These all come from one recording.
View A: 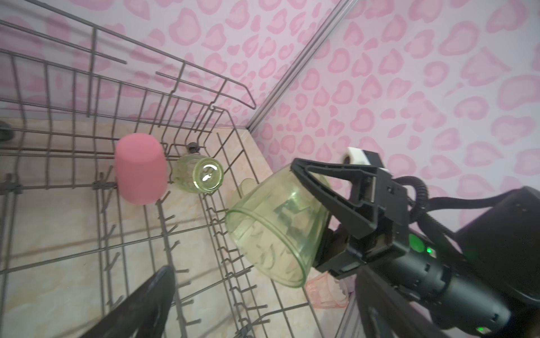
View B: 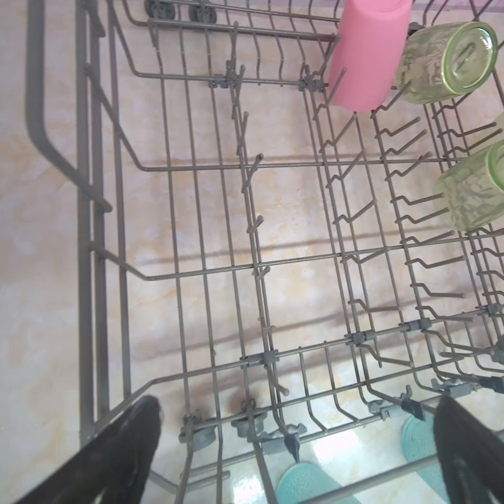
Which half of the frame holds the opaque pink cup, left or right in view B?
right
